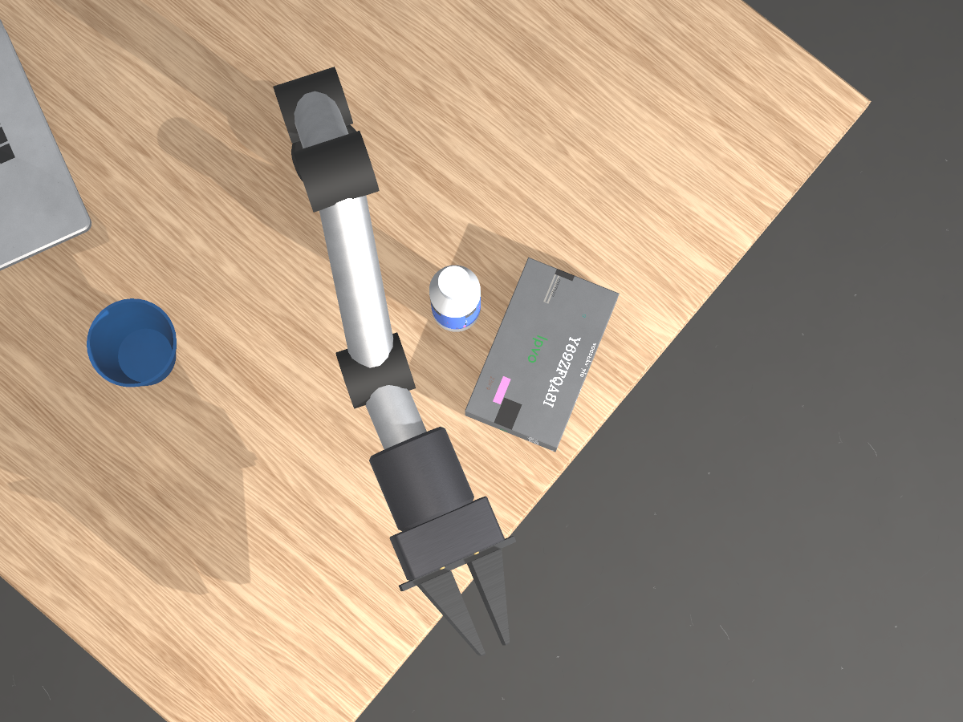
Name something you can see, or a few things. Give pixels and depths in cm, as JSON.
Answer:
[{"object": "box", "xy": [542, 354], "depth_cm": 185.9}]

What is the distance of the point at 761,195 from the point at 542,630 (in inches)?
32.40

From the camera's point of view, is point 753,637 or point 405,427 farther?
point 753,637

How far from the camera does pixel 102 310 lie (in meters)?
1.82

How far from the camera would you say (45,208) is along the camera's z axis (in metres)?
1.91

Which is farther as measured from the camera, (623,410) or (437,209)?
(623,410)

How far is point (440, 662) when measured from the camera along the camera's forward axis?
2.52 meters

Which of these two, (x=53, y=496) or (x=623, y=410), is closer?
(x=53, y=496)

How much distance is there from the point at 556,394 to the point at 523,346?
2.25 inches

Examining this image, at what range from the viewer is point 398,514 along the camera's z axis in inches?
67.13

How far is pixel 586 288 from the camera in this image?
6.134 feet

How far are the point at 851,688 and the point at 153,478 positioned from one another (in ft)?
3.53

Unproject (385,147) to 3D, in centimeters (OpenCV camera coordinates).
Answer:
(-9.7, -21.6, 193.1)

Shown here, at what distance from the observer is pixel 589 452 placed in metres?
2.56

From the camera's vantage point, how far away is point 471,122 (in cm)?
193.5

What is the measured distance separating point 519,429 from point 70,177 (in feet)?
1.70

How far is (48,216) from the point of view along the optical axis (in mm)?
1908

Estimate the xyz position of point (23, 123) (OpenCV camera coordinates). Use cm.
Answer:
(-46.1, -23.9, 192.3)
